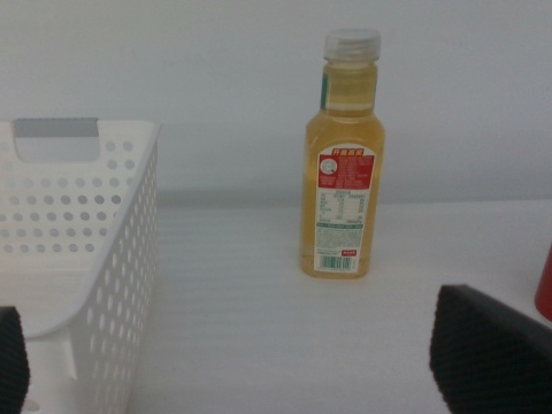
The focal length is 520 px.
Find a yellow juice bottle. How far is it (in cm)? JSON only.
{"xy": [343, 144], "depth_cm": 40.1}
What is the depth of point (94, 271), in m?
0.239
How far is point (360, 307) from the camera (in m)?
0.429
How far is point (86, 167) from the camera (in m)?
0.437
